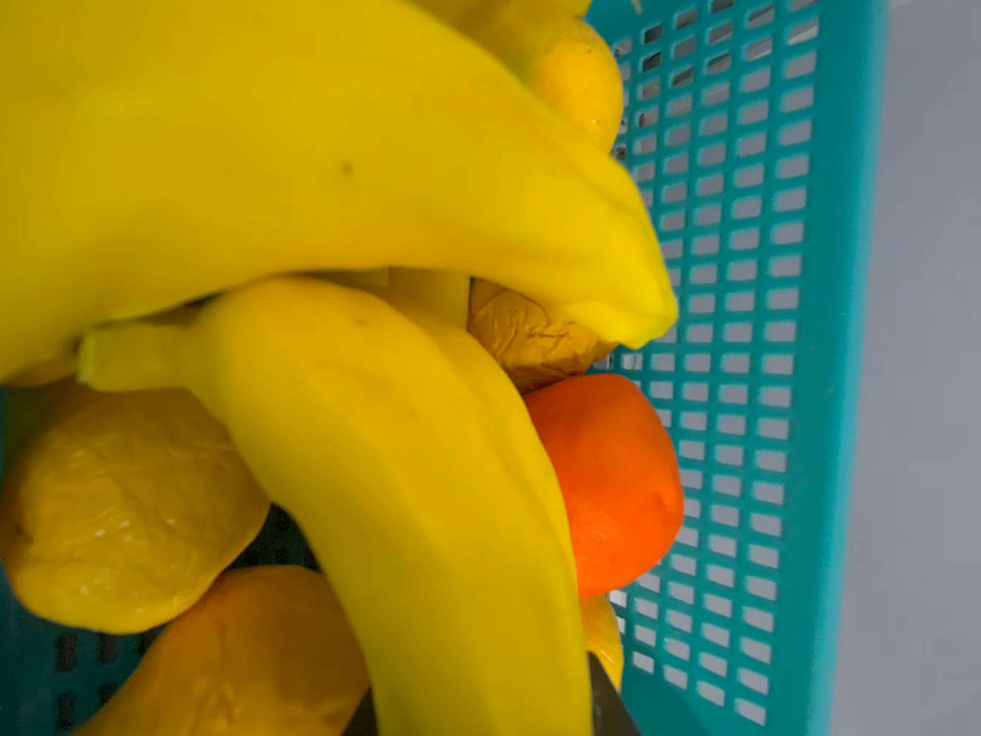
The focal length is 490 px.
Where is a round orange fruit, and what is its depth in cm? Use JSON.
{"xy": [611, 481], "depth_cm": 15.0}
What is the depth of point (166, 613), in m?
0.10
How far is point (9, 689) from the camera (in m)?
0.12
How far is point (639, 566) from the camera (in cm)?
15.9
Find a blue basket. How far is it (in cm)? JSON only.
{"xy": [762, 376], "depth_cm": 17.0}
